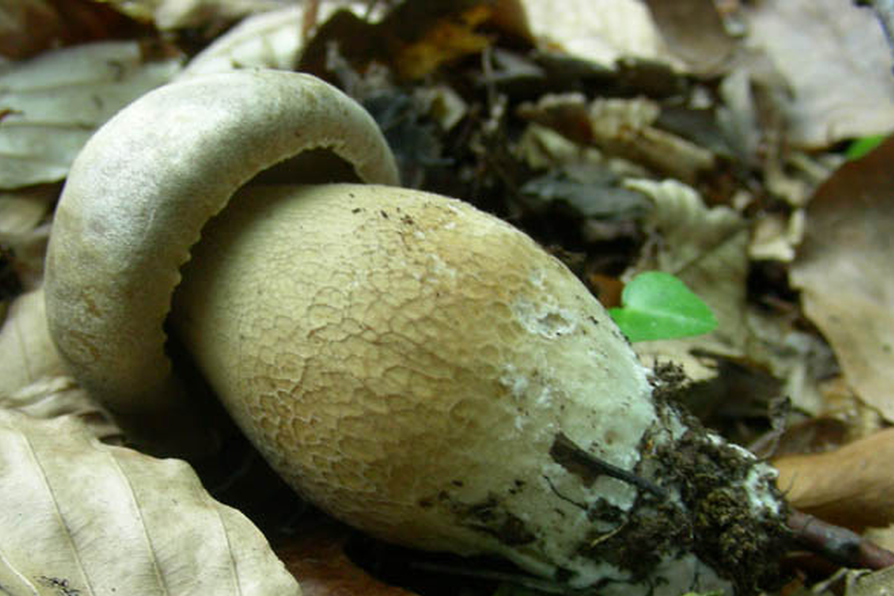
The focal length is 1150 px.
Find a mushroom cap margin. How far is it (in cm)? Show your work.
Pixel: (170, 213)
Edge pixels: (60, 350), (295, 75)
Span in the image = √((295 - 60)² + (350 - 75)²) = 362 px
True span ≈ 4.7 cm
Distance from the camera = focal length · true span / span in the image = 1150 · 4.7 / 362 = 14.9 cm
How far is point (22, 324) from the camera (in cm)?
18.6
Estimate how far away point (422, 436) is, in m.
0.143
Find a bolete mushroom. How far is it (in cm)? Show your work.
Pixel: (382, 340)
Edge pixels: (77, 162), (767, 560)
Span in the image = √((767 - 77)² + (560 - 162)²) = 797 px
True span ≈ 10.3 cm
Distance from the camera = focal length · true span / span in the image = 1150 · 10.3 / 797 = 14.9 cm
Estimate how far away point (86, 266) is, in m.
0.146
